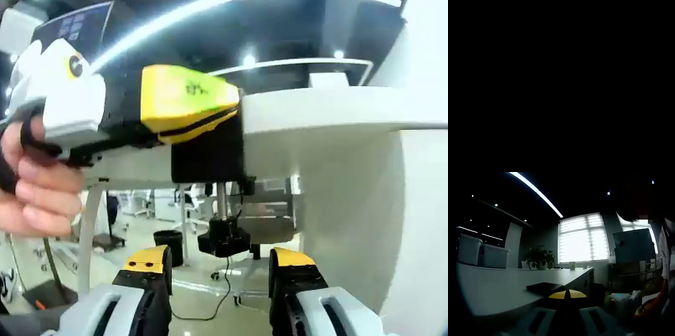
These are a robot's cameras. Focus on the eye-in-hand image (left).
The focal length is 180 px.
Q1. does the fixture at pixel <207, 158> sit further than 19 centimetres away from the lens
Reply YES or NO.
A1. NO

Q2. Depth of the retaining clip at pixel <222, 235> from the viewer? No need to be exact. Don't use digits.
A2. eleven centimetres

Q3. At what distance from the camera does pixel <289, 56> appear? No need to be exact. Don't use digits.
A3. two hundred sixty-four centimetres

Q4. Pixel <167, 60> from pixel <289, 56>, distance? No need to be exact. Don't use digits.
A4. two hundred twenty-six centimetres

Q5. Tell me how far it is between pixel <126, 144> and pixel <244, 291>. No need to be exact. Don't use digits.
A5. one hundred ten centimetres

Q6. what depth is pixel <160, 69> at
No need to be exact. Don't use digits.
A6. seven centimetres

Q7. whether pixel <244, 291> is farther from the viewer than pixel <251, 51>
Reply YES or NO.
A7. NO

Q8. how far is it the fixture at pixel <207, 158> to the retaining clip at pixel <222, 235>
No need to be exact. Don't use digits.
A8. five centimetres

